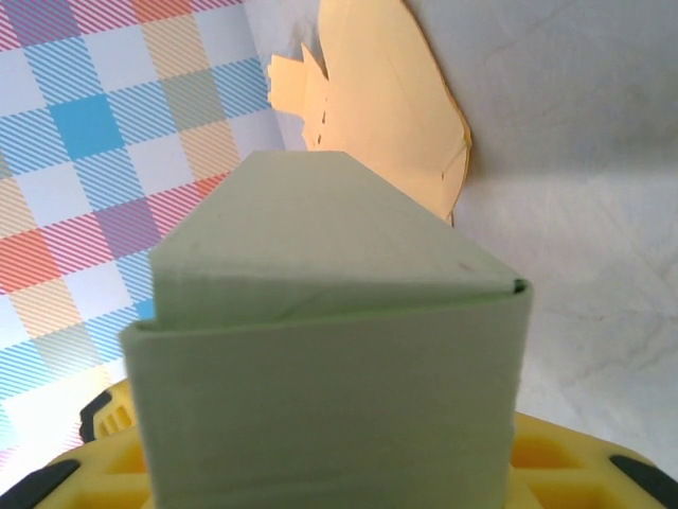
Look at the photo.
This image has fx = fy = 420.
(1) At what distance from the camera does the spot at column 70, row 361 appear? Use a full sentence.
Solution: The estimated depth of the spot at column 70, row 361 from the camera is 0.725 m.
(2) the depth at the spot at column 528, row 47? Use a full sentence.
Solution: The spot at column 528, row 47 appears at a camera distance of 0.159 m.
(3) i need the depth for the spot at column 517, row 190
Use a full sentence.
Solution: From where the picture was taken, the spot at column 517, row 190 is about 0.193 m away.
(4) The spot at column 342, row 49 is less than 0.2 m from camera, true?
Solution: Nope
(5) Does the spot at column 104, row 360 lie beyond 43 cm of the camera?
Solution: Yep
